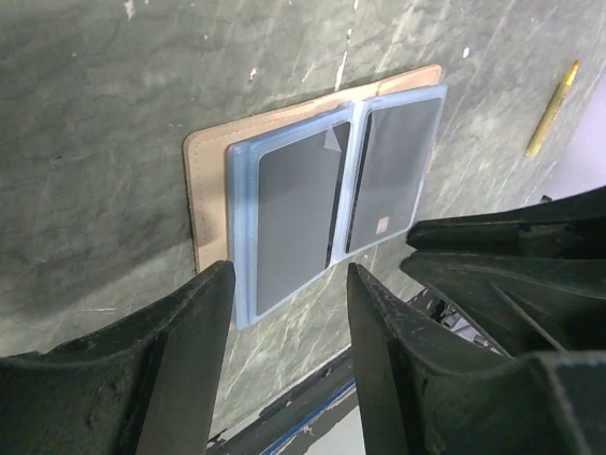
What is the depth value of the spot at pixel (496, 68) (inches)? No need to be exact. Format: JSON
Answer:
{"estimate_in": 12}
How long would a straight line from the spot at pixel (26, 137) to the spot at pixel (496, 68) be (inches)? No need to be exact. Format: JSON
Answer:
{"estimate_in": 12}
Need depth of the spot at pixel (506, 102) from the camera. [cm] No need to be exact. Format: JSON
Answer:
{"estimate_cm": 34}
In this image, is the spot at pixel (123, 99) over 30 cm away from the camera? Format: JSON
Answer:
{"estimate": false}
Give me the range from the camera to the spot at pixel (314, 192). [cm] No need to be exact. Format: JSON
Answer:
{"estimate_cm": 19}
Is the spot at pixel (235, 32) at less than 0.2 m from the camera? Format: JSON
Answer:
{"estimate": true}
